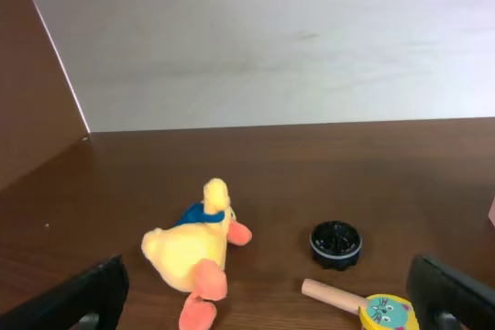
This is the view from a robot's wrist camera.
Is the gripper to the left of the black round disc at (335,243) in the image? Return a boolean.
True
To grab the yellow plush duck at (195,257), do I steer left or right?
Left
How far to the side of the end effector does the wooden-handled cat rattle at (369,307) lie (centimetres)?
Right by 8.2 cm
